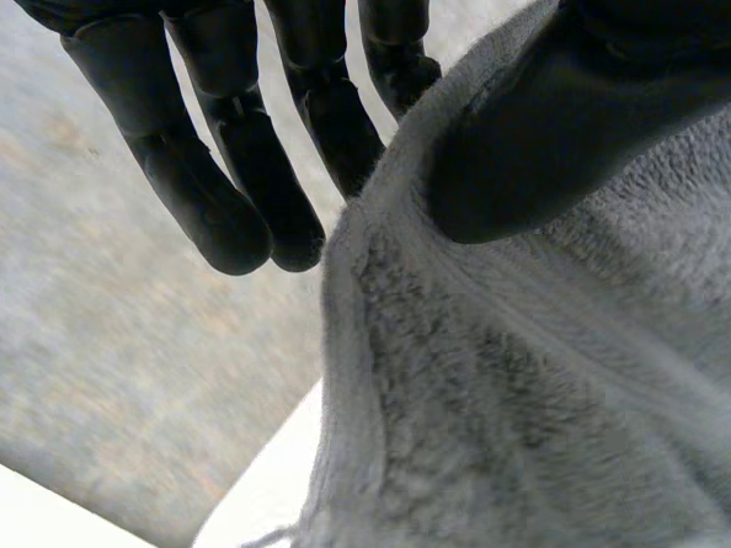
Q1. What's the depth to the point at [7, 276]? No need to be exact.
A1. 51 centimeters

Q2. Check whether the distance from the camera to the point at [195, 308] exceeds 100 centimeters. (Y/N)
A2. N

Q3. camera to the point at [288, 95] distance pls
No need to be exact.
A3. 59 centimeters

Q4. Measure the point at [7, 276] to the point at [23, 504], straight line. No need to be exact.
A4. 24 centimeters

